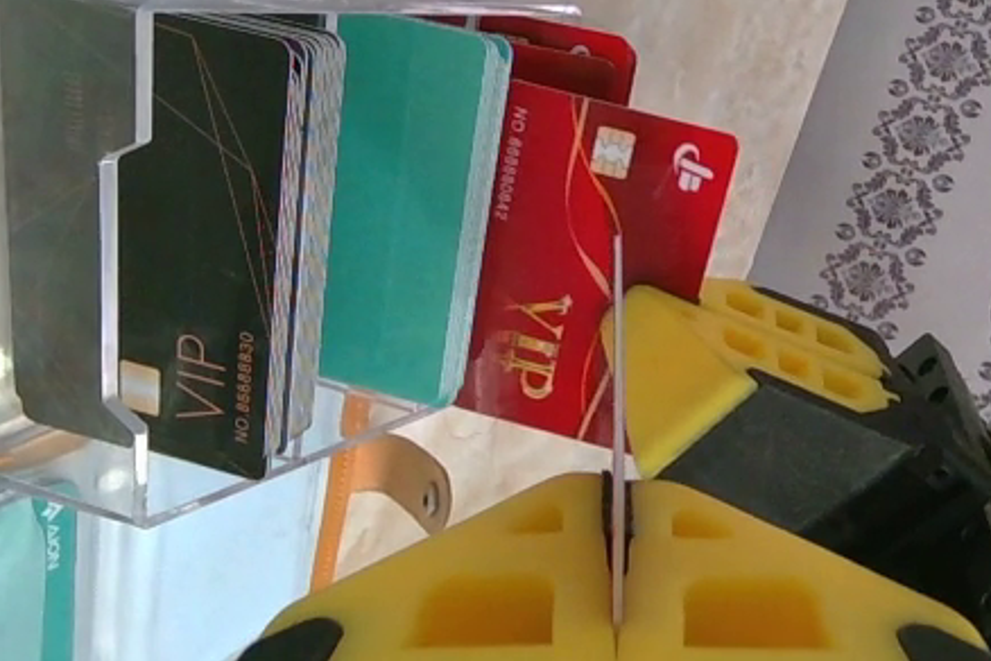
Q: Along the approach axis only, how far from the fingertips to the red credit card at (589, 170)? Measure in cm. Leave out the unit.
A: 11.4
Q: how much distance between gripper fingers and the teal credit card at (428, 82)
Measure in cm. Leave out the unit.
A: 10.9
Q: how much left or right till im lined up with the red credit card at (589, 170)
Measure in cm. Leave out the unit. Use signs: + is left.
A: +0.7
